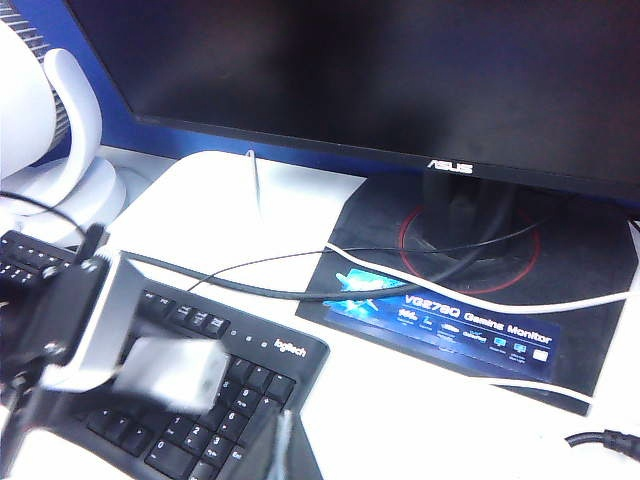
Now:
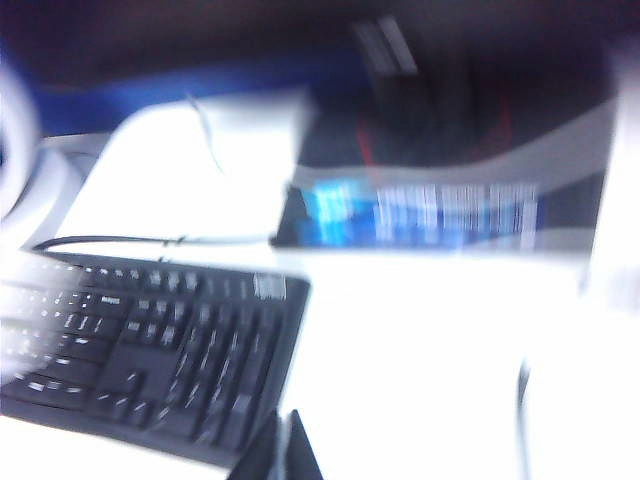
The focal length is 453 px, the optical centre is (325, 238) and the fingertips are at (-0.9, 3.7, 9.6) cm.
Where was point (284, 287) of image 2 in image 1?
[304, 345]
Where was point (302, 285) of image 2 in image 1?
[321, 347]
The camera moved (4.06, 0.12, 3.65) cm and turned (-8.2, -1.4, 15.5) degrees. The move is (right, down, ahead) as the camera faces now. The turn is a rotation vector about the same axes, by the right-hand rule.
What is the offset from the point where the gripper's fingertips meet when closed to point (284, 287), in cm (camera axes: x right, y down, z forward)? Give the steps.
Same point in image 1: (304, 345)
Lens distortion: small
With the camera's turn undone = (304, 345) rotated by (8.2, 1.4, -15.5) degrees = (335, 279)
Shift in x = 335 - 284 = 51 px
Pixels from centre = 335 - 325 = 10 px
Depth = (focal length × move right - pixels from centre × move ahead) / shift = (453 × 4.06 - 10 × 3.65) / 51 = (1839.18 - 36.5) / 51 = 1802.68 / 51 = 35.3 cm
Right of the camera = (x - centre x) × depth / focal length = (284 - 325) × 35.3 / 453 = -3.2 cm
Down from the camera = (y - centre y) × depth / focal length = (287 - 238) × 35.3 / 453 = 3.8 cm
Offset = (right, down, depth) - fingertips = (-3.2, 3.8, 35.3) - (-0.9, 3.7, 9.6) = (-2.3, 0.1, 25.7) cm
Would the fingertips close on that exact spot? no
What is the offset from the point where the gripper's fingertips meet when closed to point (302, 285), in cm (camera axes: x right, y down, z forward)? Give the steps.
Same point in image 1: (321, 347)
Lens distortion: small
With the camera's turn undone = (321, 347) rotated by (8.2, 1.4, -15.5) degrees = (352, 277)
Shift in x = 352 - 302 = 50 px
Pixels from centre = 352 - 325 = 27 px
Depth = (focal length × move right - pixels from centre × move ahead) / shift = (453 × 4.06 - 27 × 3.65) / 50 = (1839.18 - 98.55) / 50 = 1740.63 / 50 = 34.8 cm
Right of the camera = (x - centre x) × depth / focal length = (302 - 325) × 34.8 / 453 = -1.8 cm
Down from the camera = (y - centre y) × depth / focal length = (285 - 238) × 34.8 / 453 = 3.6 cm
Offset = (right, down, depth) - fingertips = (-1.8, 3.6, 34.8) - (-0.9, 3.7, 9.6) = (-0.9, -0.1, 25.2) cm
Would the fingertips close on that exact spot? no
